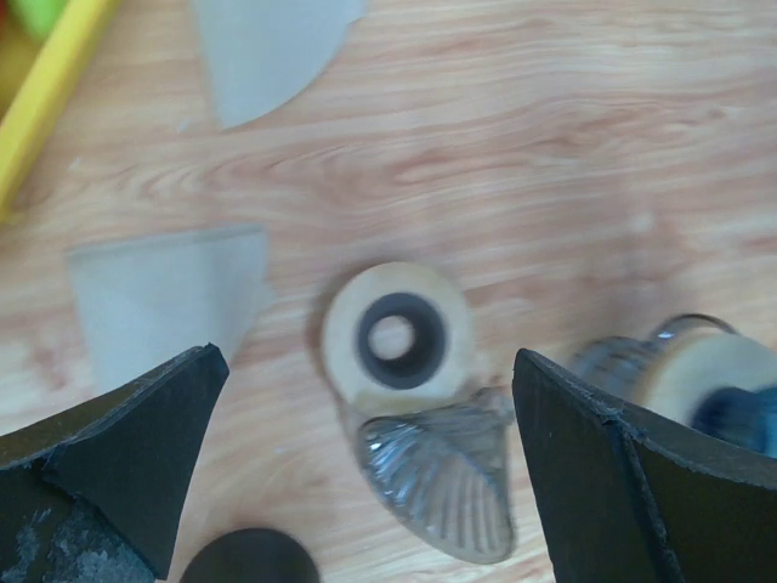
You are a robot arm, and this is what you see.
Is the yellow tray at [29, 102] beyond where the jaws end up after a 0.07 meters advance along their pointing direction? yes
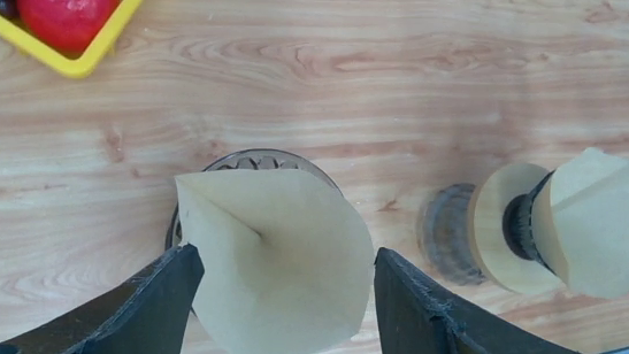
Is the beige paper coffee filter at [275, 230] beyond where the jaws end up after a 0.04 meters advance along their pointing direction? yes
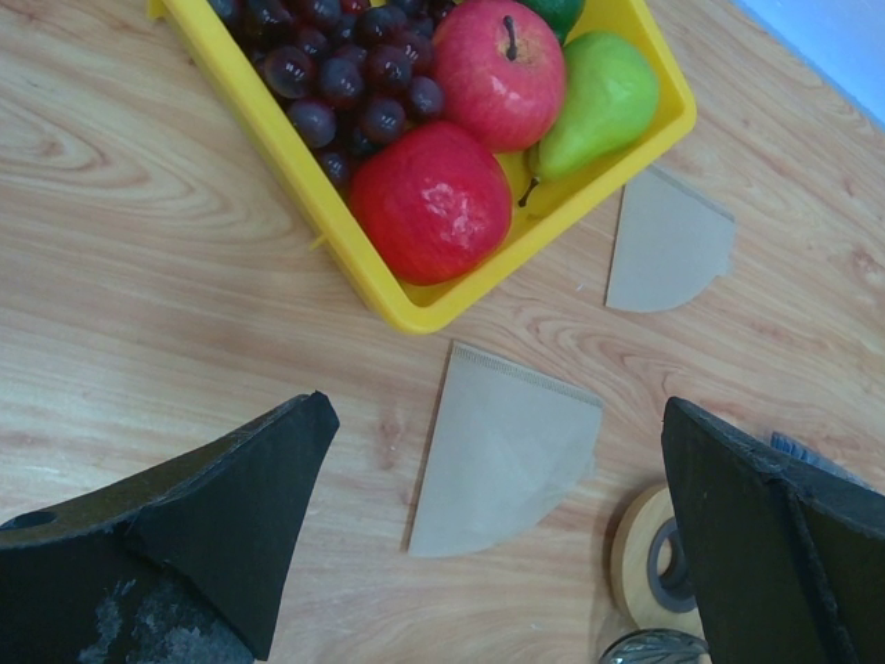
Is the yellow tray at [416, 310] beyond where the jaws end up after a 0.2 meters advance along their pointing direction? no
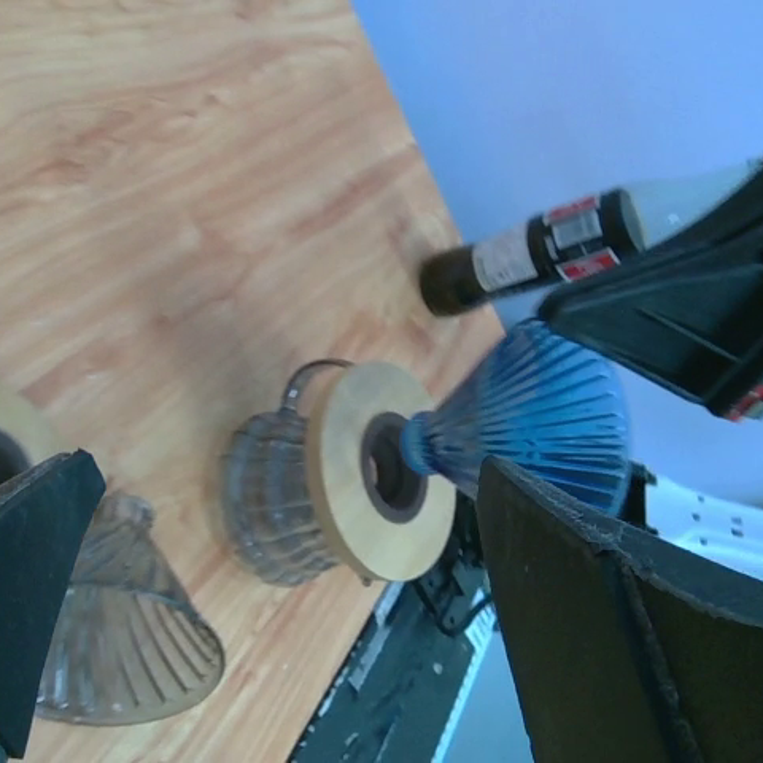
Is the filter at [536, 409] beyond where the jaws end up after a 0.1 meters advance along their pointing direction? no
